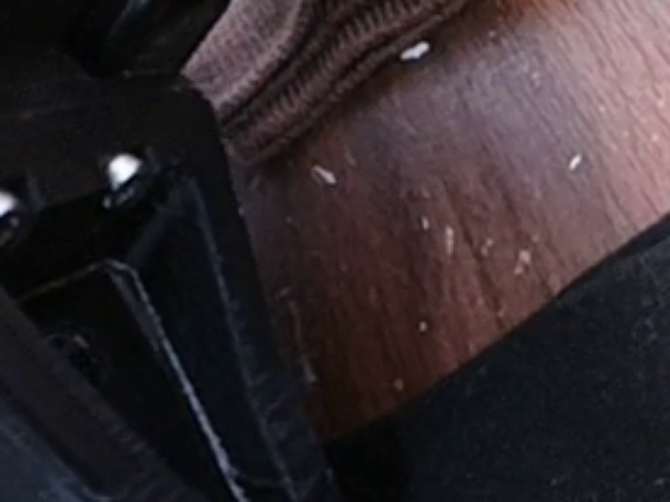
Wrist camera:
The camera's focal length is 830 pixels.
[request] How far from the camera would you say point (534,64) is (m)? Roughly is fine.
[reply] 0.11 m
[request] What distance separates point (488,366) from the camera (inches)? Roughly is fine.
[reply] 4 in
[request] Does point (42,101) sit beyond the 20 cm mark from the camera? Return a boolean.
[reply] False
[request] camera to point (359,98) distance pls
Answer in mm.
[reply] 130 mm
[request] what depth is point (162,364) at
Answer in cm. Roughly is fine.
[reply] 10 cm
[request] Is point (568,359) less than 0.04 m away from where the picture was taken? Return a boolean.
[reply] False
